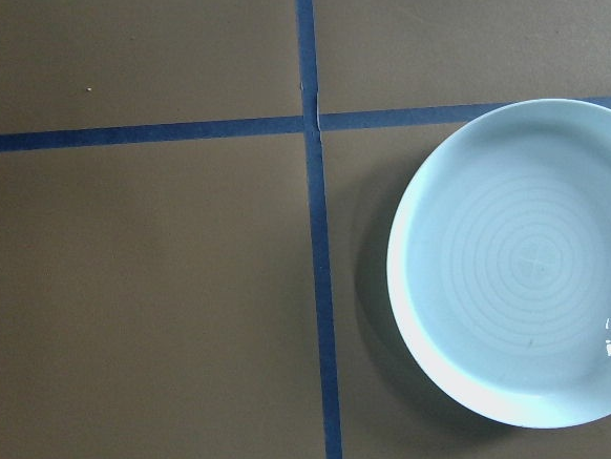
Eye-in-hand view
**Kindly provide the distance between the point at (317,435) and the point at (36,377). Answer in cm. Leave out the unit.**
17.0

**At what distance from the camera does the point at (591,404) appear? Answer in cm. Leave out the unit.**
27.3

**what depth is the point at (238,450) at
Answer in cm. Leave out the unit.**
29.2

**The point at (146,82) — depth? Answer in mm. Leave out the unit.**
287

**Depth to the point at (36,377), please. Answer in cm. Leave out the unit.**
29.0

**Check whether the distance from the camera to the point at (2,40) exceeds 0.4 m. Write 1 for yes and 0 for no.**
0

